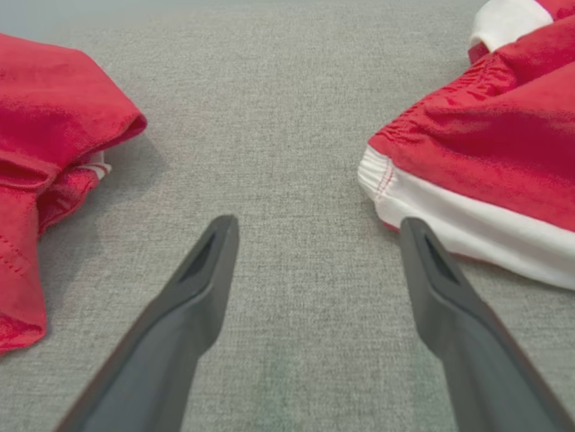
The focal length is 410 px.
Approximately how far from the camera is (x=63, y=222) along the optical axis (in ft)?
0.62

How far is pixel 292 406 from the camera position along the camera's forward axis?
130 millimetres

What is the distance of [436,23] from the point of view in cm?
29.4

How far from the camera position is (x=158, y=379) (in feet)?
0.23

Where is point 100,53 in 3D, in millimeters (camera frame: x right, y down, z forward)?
(-143, -125, 313)

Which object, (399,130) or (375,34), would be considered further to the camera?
(375,34)

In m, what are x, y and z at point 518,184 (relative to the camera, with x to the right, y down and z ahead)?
(0.080, -0.011, 0.136)

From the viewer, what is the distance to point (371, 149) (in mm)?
158

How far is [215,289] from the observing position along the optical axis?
86mm

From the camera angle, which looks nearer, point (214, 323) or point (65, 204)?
point (214, 323)

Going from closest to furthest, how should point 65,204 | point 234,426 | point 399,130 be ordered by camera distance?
point 234,426
point 399,130
point 65,204

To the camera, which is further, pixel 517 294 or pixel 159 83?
pixel 159 83

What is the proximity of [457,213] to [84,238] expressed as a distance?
0.506 ft

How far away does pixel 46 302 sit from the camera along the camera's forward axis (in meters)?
0.16

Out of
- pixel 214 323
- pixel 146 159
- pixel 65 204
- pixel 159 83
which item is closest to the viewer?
pixel 214 323

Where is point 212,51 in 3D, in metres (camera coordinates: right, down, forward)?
(-0.053, -0.119, 0.292)

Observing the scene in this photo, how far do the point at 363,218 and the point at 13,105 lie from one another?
5.59 inches

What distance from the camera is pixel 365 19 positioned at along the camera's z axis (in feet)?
1.03

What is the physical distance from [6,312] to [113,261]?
0.136 ft

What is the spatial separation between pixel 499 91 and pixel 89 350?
0.18m

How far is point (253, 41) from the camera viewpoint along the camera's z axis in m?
0.30

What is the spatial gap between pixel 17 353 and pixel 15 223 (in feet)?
0.16

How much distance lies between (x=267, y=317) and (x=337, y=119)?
0.387 feet
